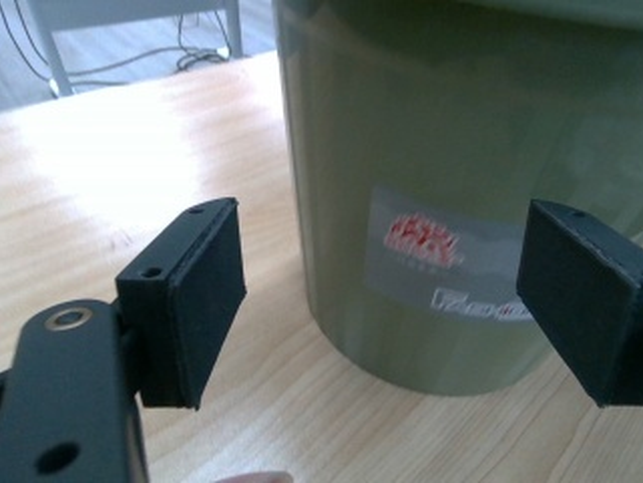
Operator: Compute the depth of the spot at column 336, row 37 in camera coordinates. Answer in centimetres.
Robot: I'd estimate 12.1 centimetres.
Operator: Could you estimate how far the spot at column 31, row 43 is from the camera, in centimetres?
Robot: Maybe 192.9 centimetres.
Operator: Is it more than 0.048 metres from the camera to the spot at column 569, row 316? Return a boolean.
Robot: true
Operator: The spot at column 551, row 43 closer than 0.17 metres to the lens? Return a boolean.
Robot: true
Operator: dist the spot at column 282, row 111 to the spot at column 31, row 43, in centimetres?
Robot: That's roughly 201.4 centimetres.
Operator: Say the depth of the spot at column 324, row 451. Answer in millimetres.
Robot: 204 millimetres.
